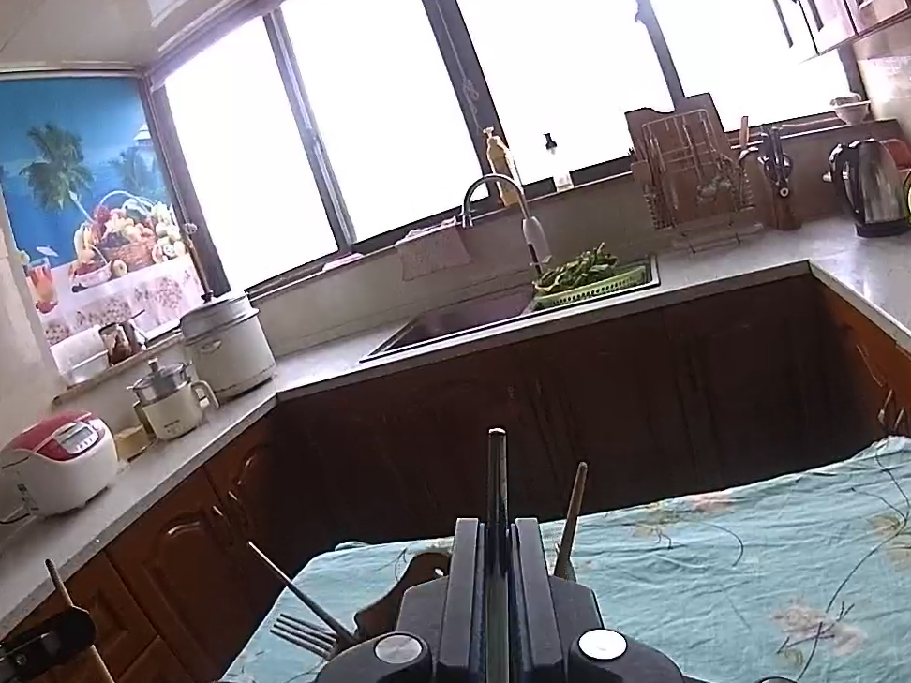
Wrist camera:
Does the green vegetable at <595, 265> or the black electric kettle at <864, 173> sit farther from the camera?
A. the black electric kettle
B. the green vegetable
B
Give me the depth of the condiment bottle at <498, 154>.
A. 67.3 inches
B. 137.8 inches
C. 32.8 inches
A
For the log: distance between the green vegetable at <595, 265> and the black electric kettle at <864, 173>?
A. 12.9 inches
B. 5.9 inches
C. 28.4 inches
C
